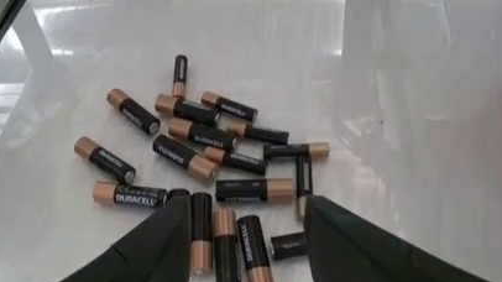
Prompt: How far must I push the gripper forward so the fingertips line up with the small battery near (x=235, y=109)?
A: 0.12 meters
B: 0.18 meters
Response: B

Prompt: Is the small battery near (x=235, y=109) on the gripper's line, within 0.043 meters?
A: No
B: Yes
Response: B

